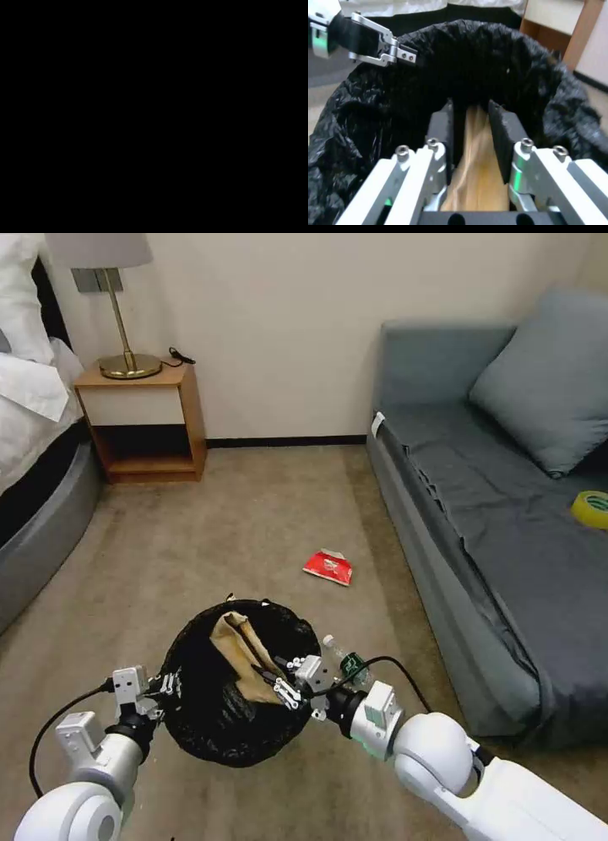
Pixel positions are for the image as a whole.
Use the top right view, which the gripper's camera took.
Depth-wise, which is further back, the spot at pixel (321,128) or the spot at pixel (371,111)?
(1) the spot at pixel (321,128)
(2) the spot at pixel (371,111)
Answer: 2
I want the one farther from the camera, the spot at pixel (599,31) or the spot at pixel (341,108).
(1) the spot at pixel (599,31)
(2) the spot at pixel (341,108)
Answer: 1
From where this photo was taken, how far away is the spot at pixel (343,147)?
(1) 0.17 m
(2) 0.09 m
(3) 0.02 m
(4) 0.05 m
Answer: 1
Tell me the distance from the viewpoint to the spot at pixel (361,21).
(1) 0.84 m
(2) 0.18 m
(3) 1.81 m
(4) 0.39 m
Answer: 2
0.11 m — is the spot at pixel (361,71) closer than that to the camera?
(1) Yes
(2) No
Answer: 2
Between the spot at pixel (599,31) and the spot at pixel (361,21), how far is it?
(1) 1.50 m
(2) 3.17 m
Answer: 1
